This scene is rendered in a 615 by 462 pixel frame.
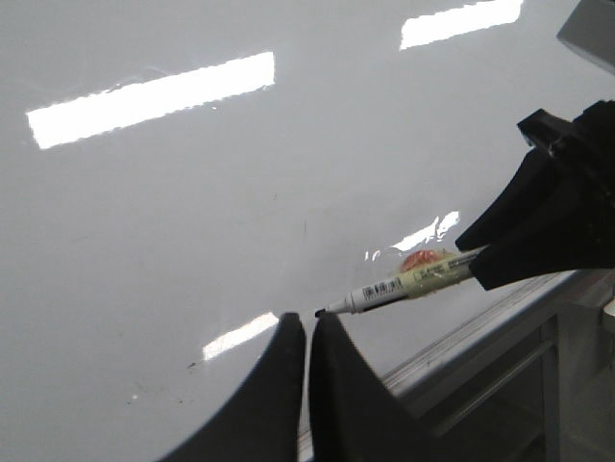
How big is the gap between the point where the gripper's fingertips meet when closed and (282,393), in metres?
0.040

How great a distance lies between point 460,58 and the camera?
0.511 metres

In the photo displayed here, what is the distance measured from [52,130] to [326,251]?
0.215 metres

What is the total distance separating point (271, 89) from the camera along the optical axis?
0.407 meters

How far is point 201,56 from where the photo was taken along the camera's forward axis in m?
0.393

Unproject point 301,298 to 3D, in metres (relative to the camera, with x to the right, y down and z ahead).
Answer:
(-0.005, 0.065, 0.356)

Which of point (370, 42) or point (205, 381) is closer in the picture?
point (205, 381)

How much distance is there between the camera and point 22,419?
269 millimetres

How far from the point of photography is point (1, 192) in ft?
0.998

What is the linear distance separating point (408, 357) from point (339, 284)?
0.257ft

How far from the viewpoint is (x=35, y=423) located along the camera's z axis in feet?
0.886

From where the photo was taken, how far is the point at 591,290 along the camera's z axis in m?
0.582

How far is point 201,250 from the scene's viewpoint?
1.113 feet

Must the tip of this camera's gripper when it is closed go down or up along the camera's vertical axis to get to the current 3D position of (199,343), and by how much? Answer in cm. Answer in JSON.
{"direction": "down", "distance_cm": 5.4}

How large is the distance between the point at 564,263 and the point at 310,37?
299mm

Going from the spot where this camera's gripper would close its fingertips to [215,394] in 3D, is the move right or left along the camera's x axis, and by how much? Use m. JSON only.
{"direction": "left", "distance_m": 0.060}

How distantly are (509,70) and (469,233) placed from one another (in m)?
0.333

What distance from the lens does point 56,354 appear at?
0.935ft

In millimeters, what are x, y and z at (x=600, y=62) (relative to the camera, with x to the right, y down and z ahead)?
(121, -62, 198)

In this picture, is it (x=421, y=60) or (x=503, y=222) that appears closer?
(x=503, y=222)

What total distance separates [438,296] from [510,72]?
28.6cm

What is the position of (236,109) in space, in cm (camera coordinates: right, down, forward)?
(-5.8, -8.4, 38.8)

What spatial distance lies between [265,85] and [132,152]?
12.8cm

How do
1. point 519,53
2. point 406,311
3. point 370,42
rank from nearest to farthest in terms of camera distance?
point 406,311, point 370,42, point 519,53

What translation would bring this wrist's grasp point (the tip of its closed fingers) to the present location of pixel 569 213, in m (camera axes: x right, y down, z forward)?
(0.130, -0.032, 0.121)

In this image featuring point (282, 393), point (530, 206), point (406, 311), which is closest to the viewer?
point (282, 393)

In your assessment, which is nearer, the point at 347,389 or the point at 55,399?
the point at 347,389
